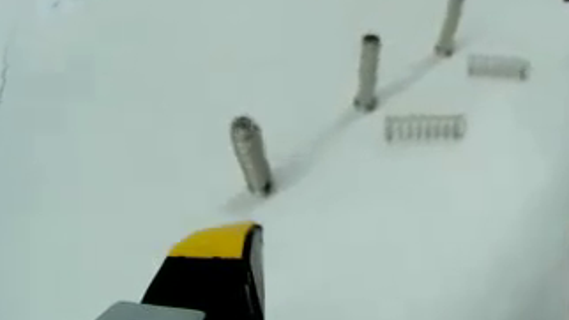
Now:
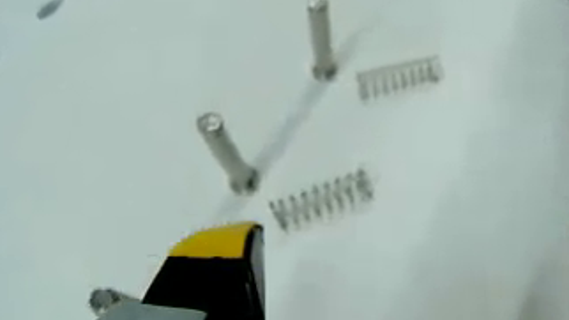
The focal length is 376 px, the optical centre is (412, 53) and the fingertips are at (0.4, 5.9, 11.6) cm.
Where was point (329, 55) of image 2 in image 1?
[451, 39]
